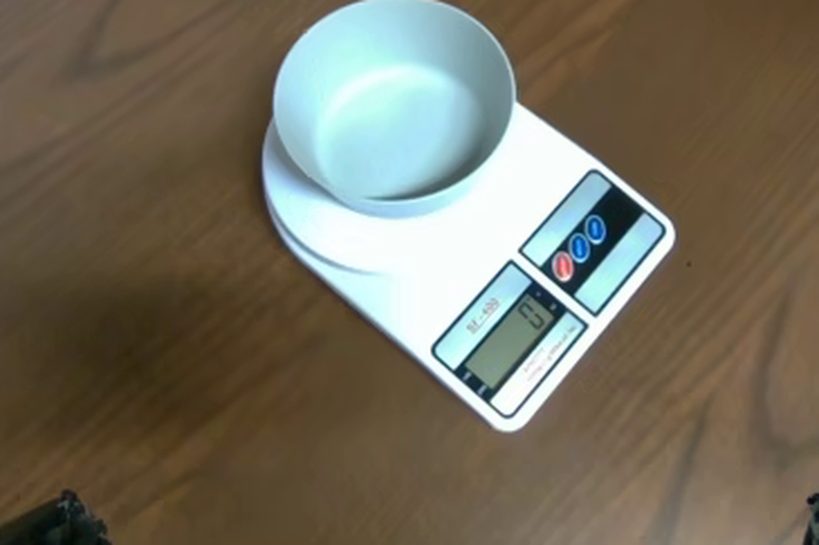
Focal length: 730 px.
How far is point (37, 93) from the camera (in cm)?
46.5
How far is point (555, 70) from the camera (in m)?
0.462
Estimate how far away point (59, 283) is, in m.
0.422
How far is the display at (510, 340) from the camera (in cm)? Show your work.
Actual span ≈ 5.2 cm
Edges: (477, 378), (541, 305)
Apparent span = sqrt((541 - 477)^2 + (378 - 305)^2) = 97 px
Depth = focal length * actual span / apparent span = 730 * 5.2 / 97 = 39.1 cm
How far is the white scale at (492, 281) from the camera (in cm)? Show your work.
Actual span ≈ 15.1 cm
Edges: (366, 315), (533, 115)
Apparent span = sqrt((533 - 366)^2 + (315 - 115)^2) = 261 px
Depth = focal length * actual span / apparent span = 730 * 15.1 / 261 = 42.2 cm
